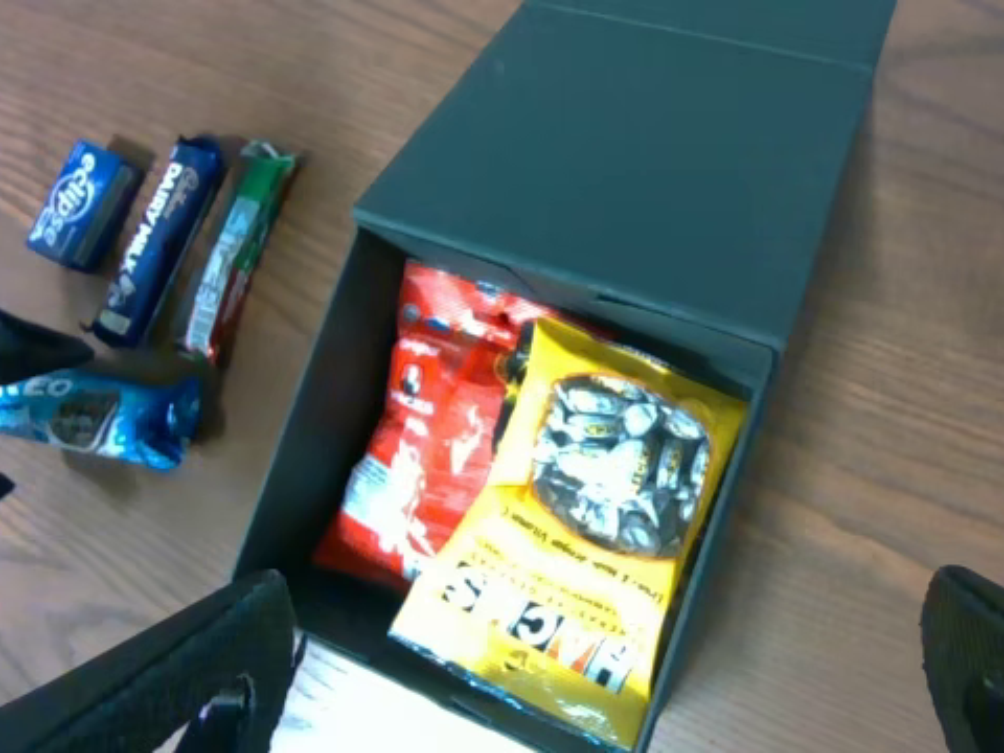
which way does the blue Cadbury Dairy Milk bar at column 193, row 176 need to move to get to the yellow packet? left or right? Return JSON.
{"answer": "right"}
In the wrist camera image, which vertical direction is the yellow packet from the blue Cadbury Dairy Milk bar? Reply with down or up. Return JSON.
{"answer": "down"}
